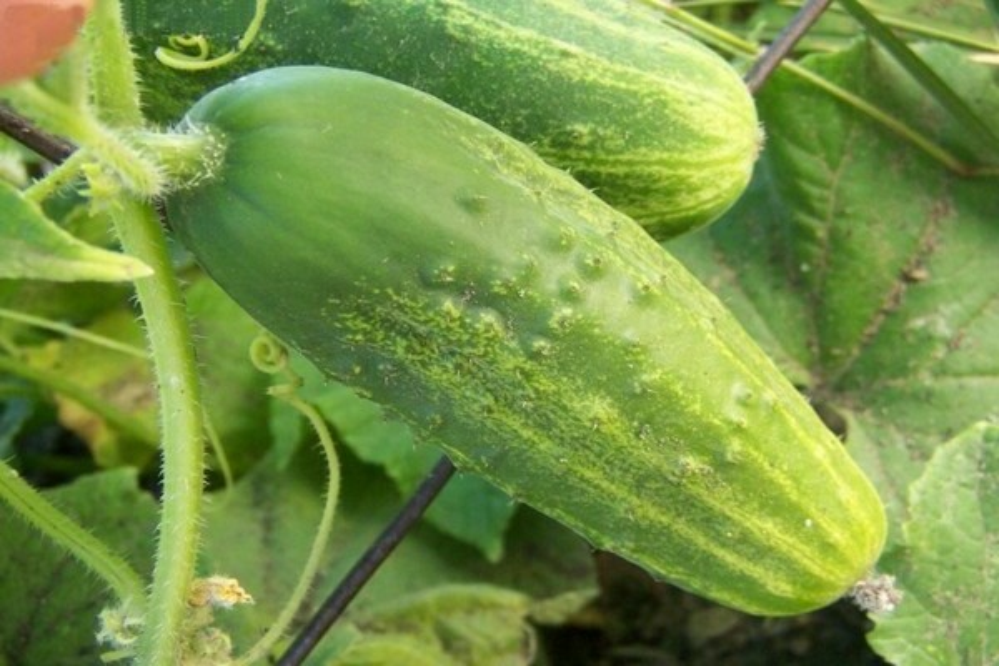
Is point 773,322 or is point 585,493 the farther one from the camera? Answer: point 773,322
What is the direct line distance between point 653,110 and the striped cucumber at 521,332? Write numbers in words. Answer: fifty-two millimetres
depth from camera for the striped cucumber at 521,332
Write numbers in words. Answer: three hundred one millimetres
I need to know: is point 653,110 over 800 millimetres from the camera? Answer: no
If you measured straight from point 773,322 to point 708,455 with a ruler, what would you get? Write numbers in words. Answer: one hundred three millimetres
